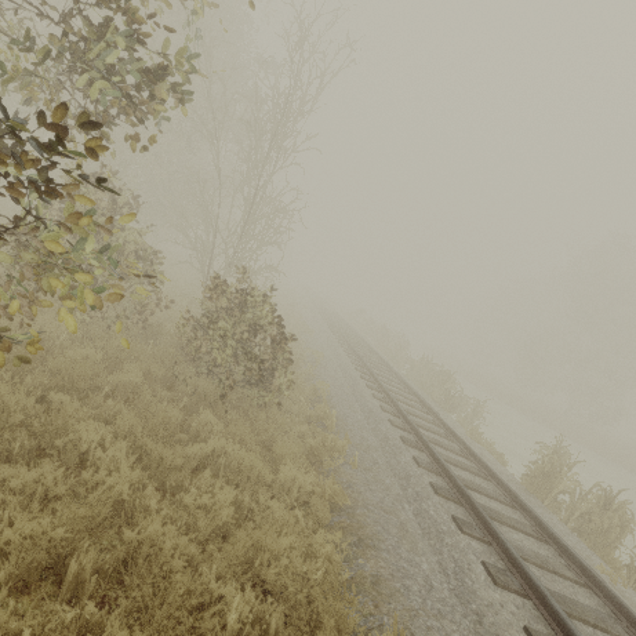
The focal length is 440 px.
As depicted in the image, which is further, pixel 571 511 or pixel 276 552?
pixel 571 511

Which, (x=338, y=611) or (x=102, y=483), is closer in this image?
(x=338, y=611)

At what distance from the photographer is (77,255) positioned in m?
3.09

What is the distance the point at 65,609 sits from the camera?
314cm

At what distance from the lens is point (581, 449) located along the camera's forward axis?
1184 inches

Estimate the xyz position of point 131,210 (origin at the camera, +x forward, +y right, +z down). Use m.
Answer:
(9.97, -4.42, -2.53)

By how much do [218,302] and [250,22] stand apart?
25810 mm

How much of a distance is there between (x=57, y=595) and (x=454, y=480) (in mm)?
6401

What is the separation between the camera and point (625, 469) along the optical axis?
2974 cm

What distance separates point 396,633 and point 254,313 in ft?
18.6

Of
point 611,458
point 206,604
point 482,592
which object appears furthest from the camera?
point 611,458

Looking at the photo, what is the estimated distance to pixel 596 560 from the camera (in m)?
8.58

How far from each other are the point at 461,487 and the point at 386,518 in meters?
2.11

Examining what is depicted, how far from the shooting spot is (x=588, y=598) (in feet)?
21.1

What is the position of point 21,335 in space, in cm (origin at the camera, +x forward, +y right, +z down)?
(386, -279, 17)

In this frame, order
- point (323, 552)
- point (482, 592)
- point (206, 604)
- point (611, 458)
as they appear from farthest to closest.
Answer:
1. point (611, 458)
2. point (482, 592)
3. point (323, 552)
4. point (206, 604)

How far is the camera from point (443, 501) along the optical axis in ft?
23.9

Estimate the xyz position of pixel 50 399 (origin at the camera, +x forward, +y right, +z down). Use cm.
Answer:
(532, -344, 105)

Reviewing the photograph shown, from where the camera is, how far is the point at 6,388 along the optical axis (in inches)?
176

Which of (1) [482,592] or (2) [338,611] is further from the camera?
(1) [482,592]

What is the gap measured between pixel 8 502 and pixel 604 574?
9.16 metres

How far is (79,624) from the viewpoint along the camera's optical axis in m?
3.14
